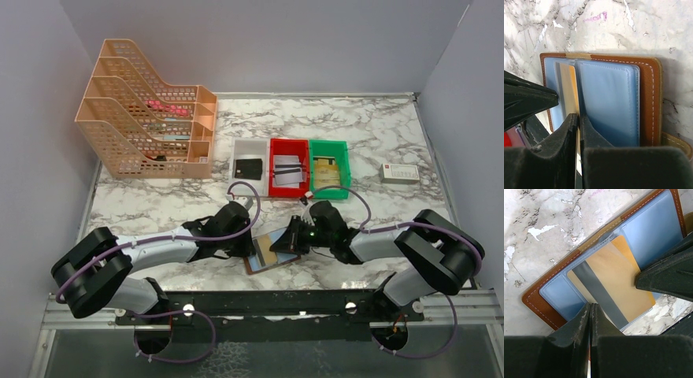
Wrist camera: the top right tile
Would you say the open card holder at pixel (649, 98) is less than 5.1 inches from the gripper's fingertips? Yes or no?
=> Yes
